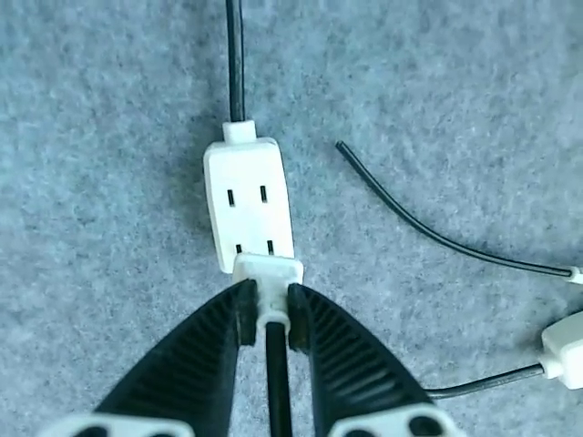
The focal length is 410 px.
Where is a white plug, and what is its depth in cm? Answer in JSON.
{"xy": [248, 202], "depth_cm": 14.9}
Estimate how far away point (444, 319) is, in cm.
19.5
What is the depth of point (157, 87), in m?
0.151
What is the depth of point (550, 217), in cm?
18.7
